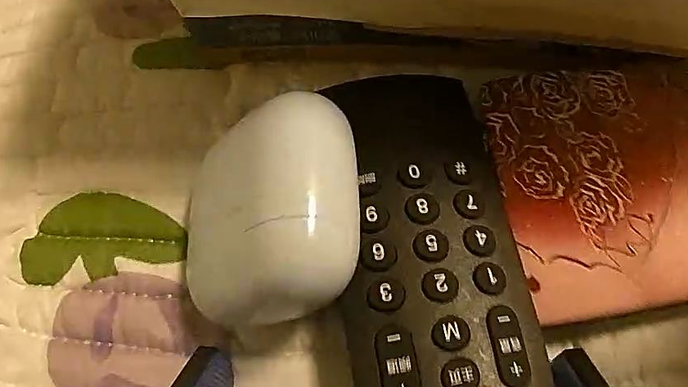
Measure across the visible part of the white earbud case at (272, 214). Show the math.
True span ≈ 4.3 cm
Opposite edges: (272, 99), (272, 324)
Apparent span = 324 - 99 = 225 px
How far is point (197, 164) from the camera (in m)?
0.121
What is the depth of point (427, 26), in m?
0.108
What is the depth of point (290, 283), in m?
0.086
